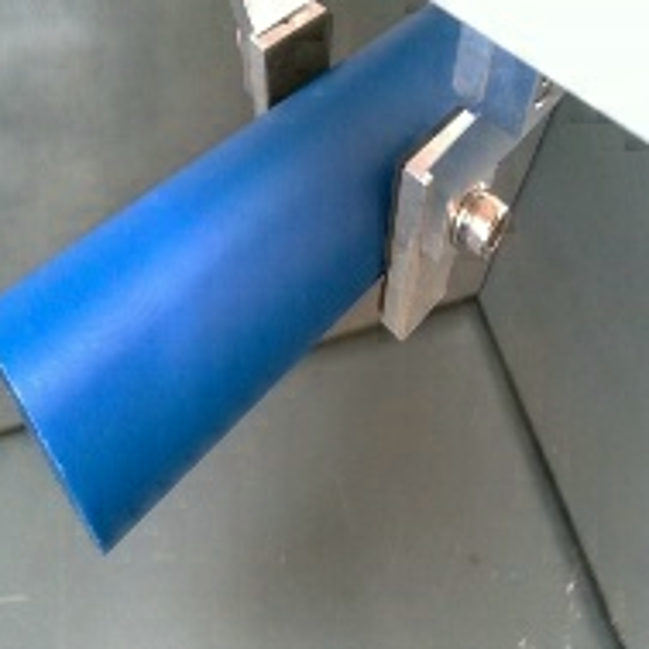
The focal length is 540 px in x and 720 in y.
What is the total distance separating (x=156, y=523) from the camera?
270 millimetres

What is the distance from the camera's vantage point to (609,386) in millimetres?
270

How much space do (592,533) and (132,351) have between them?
0.245 metres

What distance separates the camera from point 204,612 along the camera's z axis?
25.1cm

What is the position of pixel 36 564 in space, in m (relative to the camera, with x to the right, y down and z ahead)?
(-0.143, 0.089, 0.259)

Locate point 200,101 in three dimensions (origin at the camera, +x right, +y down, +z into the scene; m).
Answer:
(-0.064, -0.087, 0.280)

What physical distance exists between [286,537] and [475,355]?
140 mm

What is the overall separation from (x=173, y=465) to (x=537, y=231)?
268 millimetres

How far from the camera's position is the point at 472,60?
0.112 meters

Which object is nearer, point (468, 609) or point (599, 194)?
point (468, 609)

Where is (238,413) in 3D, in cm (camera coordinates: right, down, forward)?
(-1.8, 1.4, 11.5)

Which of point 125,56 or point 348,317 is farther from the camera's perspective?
point 348,317

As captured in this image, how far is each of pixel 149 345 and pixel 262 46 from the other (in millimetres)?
68

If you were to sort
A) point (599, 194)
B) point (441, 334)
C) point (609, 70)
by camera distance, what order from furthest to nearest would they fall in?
point (441, 334), point (599, 194), point (609, 70)

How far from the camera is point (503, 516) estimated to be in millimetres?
278

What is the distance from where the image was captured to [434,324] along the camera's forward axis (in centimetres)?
33.4

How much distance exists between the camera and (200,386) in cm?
10.3

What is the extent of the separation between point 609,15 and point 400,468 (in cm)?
24.1

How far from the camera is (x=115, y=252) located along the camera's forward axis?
0.102 metres

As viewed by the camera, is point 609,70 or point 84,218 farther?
point 84,218

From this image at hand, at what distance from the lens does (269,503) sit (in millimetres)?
277

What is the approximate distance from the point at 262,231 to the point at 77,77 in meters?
0.204

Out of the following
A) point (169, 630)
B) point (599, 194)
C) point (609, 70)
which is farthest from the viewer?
point (599, 194)
